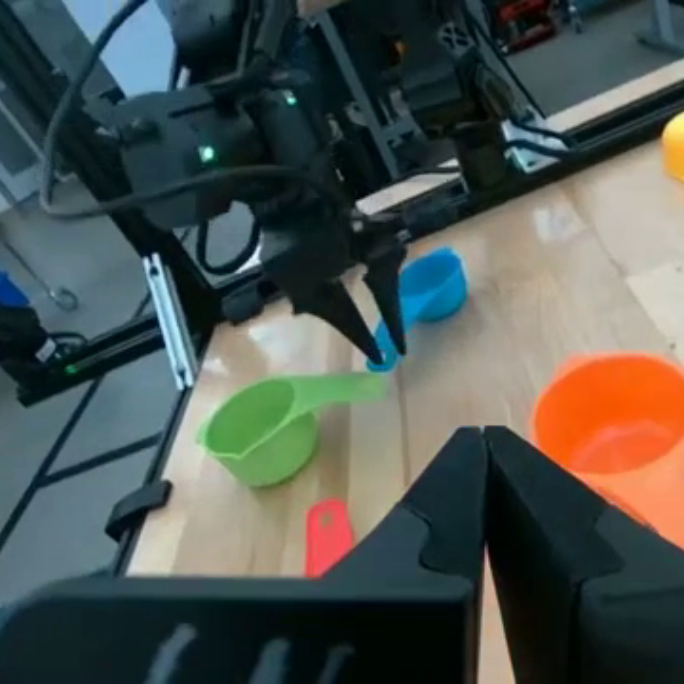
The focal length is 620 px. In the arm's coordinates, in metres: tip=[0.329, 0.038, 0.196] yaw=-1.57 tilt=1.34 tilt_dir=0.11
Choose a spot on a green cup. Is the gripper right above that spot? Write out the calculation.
Green cup: pixel (270, 445)
Spot straight below the gripper: below the picture
Error right in the picture ~ -0.196 m
Error up in the picture ~ 0.230 m
Picture right, in the arm's axes = (cos(yaw), sin(yaw)) = (cos(-1.57), sin(-1.57)) = (0.001, -1.000)
Picture up, in the arm's axes = (-sin(yaw), cos(yaw)) = (1.000, 0.001)
Move = error right * picture right + error up * picture up = -0.196 * (0.001, -1.000) + 0.230 * (1.000, 0.001) = (0.230, 0.196) m
Target = tip + move = (0.329, 0.038) + (0.230, 0.196) = (0.559, 0.234) m
Distance to move = sqrt(0.230**2 + 0.196**2) = 0.302 m
Lined up (within 0.02 m)? 0.302 >= 0.02, so no
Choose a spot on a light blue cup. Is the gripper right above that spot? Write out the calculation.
Light blue cup: pixel (430, 276)
Spot straight below the gripper: below the picture
Error right in the picture ~ -0.078 m
Error up in the picture ~ 0.399 m
Picture right, in the arm's axes = (cos(yaw), sin(yaw)) = (cos(-1.57), sin(-1.57)) = (0.001, -1.000)
Picture up, in the arm's axes = (-sin(yaw), cos(yaw)) = (1.000, 0.001)
Move = error right * picture right + error up * picture up = -0.078 * (0.001, -1.000) + 0.399 * (1.000, 0.001) = (0.399, 0.078) m
Target = tip + move = (0.329, 0.038) + (0.399, 0.078) = (0.728, 0.116) m
Distance to move = sqrt(0.399**2 + 0.078**2) = 0.407 m
Lined up (within 0.02 m)? 0.407 >= 0.02, so no
